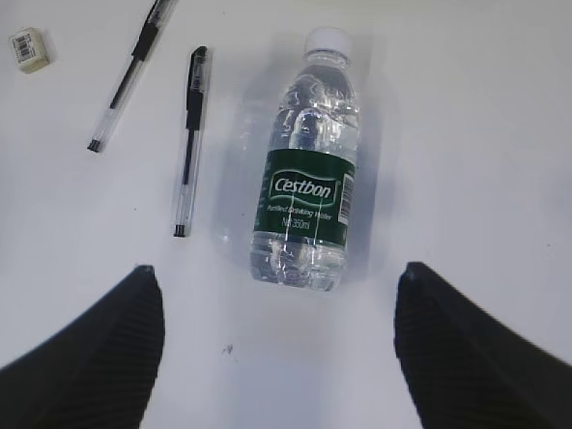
### Find the gripper displacement, left-right and up-down in the camera view, that aligns it with the white cap. Answer in m.
0.038 m right, then 0.027 m up

### Is the bottle less than 0.093 m away from the gripper tips or not?
nope

### In the direction the gripper is pointing, how far off is the white cap? Answer in m.
0.234 m

